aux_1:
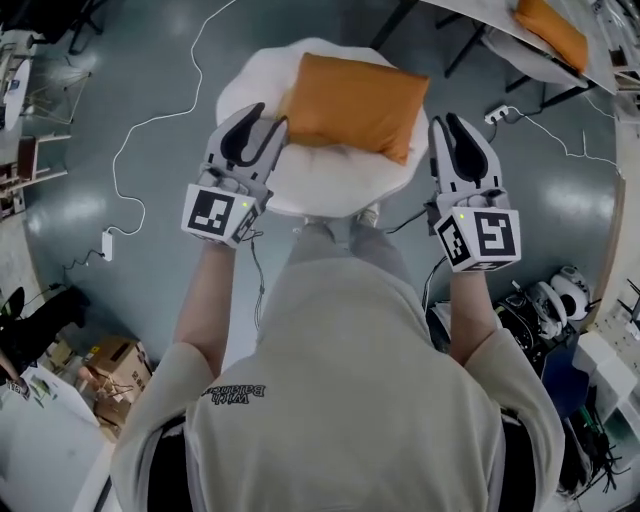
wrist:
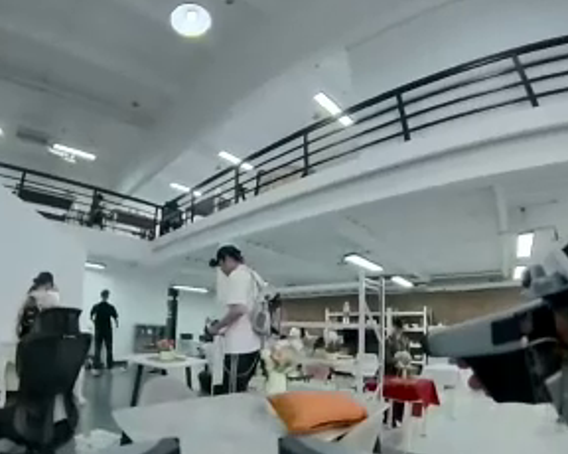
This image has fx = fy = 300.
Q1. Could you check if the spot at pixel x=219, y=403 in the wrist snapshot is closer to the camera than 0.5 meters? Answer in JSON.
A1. {"value": false}

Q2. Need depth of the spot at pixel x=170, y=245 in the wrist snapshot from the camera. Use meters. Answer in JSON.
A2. {"value_m": 5.30}

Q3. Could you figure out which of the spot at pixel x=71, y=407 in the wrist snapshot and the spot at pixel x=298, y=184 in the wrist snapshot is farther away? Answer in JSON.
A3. {"value": "spot at pixel x=298, y=184 in the wrist snapshot"}

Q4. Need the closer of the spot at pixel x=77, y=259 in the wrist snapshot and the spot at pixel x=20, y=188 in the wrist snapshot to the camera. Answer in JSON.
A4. {"value": "spot at pixel x=77, y=259 in the wrist snapshot"}

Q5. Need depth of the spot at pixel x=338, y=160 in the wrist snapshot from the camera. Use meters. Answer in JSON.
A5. {"value_m": 3.83}

